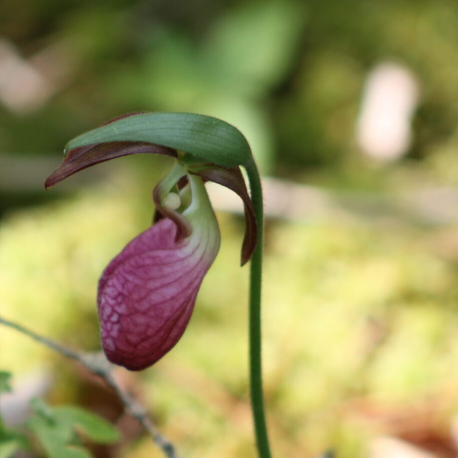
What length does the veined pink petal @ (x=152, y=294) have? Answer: 4.7cm.
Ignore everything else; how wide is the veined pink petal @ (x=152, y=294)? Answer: 2.5cm.
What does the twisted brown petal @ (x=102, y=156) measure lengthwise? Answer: 3.6cm.
